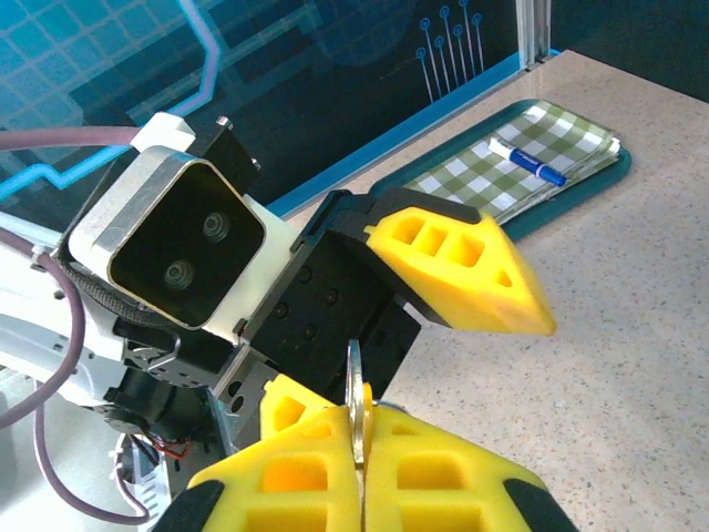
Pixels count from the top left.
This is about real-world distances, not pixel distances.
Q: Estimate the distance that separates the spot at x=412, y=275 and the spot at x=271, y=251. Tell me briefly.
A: Close to 6.2 cm.
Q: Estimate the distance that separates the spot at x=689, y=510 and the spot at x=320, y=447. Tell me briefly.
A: Close to 41.0 cm.
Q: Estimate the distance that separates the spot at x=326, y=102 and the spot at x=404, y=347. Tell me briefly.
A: Close to 59.4 cm.
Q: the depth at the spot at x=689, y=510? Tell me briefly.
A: About 33.9 cm.
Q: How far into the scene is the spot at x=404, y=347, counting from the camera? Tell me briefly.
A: 18.9 cm or so.
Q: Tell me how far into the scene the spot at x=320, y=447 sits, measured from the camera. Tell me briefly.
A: Around 7.4 cm.
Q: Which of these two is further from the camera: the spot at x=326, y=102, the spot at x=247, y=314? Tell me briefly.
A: That's the spot at x=326, y=102.
